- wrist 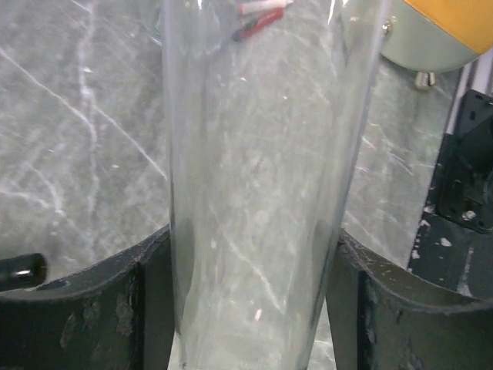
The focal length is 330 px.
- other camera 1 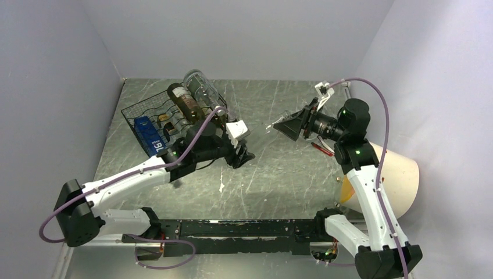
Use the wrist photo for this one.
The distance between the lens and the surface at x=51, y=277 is 13.5 in.
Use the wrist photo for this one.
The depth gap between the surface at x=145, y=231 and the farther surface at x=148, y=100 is 2.3 in.
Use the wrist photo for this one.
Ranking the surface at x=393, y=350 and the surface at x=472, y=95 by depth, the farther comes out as the surface at x=472, y=95.
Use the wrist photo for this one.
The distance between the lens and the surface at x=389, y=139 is 16.4 in.
